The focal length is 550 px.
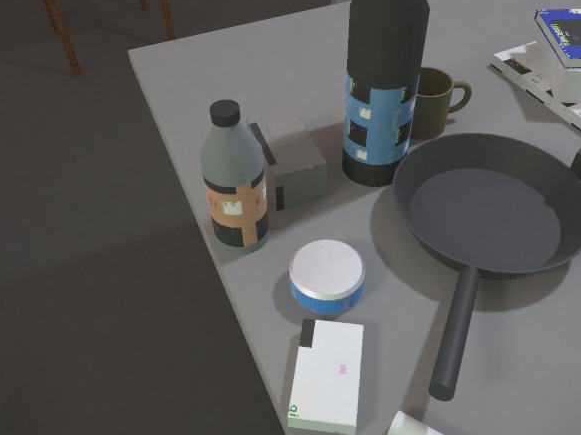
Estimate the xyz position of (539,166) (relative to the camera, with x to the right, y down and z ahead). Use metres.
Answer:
(0.329, -0.067, 0.720)

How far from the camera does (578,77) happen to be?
2.596 ft

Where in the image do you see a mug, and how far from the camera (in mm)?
[435,106], 766 mm

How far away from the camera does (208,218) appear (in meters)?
0.714

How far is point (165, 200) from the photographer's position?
1.628m

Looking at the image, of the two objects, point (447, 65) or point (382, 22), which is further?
point (447, 65)

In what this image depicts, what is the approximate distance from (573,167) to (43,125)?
5.645ft

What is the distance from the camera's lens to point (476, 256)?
2.139 feet

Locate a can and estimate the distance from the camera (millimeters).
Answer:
[327,276], 601 millimeters

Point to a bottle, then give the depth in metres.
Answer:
[234,182], 0.583 metres

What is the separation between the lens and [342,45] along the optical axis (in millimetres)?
999

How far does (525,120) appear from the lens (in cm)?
83.4

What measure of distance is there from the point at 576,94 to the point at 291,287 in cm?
53.6

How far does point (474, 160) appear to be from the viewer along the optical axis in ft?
2.475

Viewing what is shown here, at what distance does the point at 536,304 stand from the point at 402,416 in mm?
219

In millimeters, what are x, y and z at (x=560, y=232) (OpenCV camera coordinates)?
(334, 19, 673)

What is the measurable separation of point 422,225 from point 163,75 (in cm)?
52.8

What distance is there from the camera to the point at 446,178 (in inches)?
29.35
